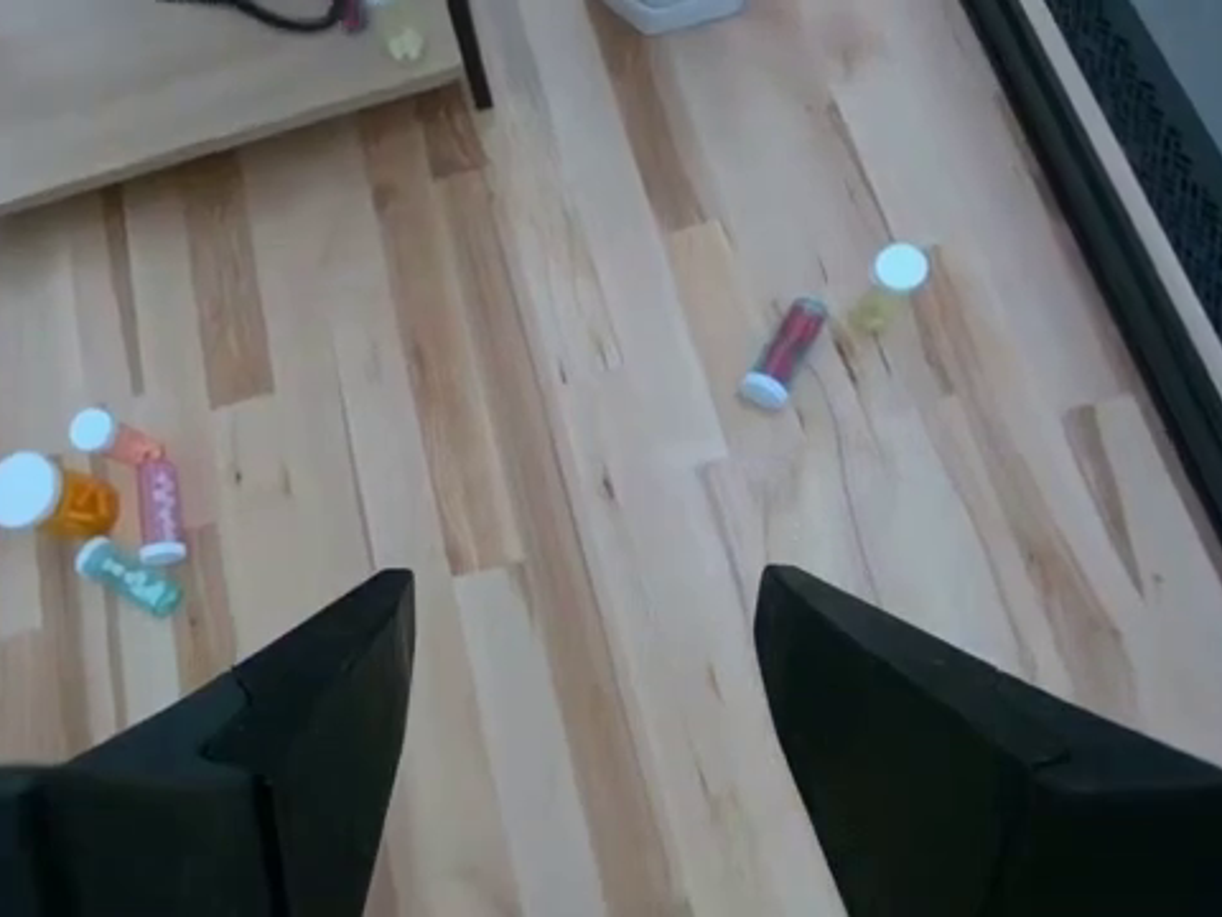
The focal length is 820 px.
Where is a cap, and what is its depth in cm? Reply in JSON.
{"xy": [24, 482], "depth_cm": 46.7}
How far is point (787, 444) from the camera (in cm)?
47.3
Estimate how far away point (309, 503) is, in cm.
50.9
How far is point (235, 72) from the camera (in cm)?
54.4
